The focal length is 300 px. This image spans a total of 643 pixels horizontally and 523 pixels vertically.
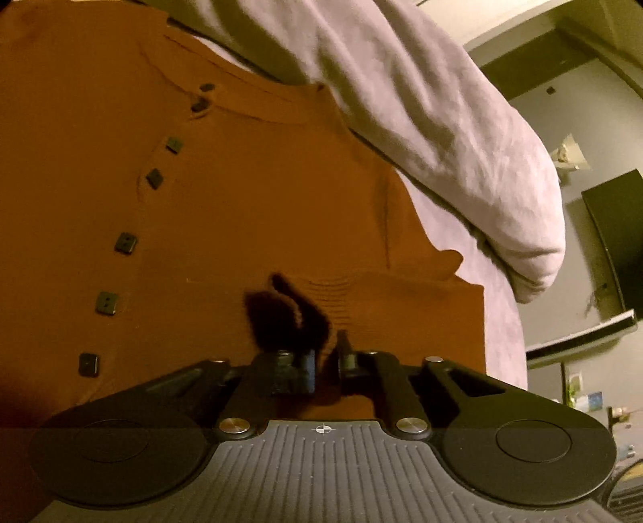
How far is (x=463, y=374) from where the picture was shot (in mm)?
84

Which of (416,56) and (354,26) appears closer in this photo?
(354,26)

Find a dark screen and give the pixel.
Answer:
(619, 241)

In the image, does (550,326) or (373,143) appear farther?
(550,326)

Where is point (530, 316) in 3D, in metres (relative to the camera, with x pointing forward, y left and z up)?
(1.721, -1.453, -0.346)

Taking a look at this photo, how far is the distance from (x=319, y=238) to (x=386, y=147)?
18.3 cm

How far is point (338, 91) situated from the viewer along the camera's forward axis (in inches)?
10.52

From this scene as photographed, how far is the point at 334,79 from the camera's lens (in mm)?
257

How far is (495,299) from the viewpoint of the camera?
18.17 inches

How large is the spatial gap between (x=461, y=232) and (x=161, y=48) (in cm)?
43.9

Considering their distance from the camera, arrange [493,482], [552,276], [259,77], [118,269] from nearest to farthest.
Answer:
1. [493,482]
2. [118,269]
3. [259,77]
4. [552,276]

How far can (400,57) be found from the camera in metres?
0.270

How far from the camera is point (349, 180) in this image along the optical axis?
259 mm

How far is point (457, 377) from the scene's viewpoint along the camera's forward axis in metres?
0.085

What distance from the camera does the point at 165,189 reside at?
143 mm

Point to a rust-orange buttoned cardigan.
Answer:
(240, 209)

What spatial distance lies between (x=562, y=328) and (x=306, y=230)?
2133 millimetres

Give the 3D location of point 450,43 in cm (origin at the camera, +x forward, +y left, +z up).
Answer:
(27.7, -16.2, 28.1)

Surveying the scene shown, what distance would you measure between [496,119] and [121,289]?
0.434 metres
